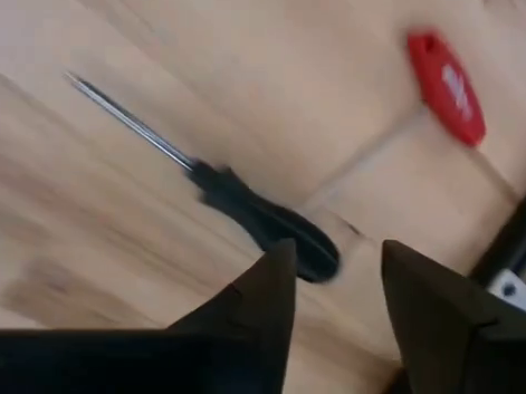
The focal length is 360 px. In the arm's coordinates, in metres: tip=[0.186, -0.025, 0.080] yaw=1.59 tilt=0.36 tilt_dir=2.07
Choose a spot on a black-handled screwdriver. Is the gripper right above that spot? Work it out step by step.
Black-handled screwdriver: pixel (267, 220)
Spot straight below the gripper: (282, 204)
Error right in the image ~ -0.009 m
Error up in the image ~ -0.006 m
Image right, in the arm's axes = (cos(yaw), sin(yaw)) = (cos(1.59), sin(1.59)) = (-0.019, 1.000)
Image up, in the arm's axes = (-sin(yaw), cos(yaw)) = (-1.000, -0.019)
Move = error right * image right + error up * image up = -0.009 * (-0.019, 1.000) + (-0.006) * (-1.000, -0.019) = (0.006, -0.009) m
New position = tip + move = (0.186, -0.025) + (0.006, -0.009) = (0.192, -0.034) m
Distance to move = sqrt(0.006**2 + (-0.009)**2) = 0.011 m
Lined up (within 0.02 m)? 0.011 < 0.02, so yes
